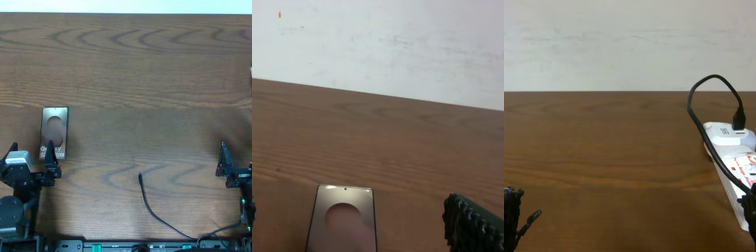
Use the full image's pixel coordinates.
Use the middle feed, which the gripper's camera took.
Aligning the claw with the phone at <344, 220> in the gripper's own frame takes 1 centimetre left and 15 centimetres down.
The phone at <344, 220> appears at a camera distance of 28 centimetres.
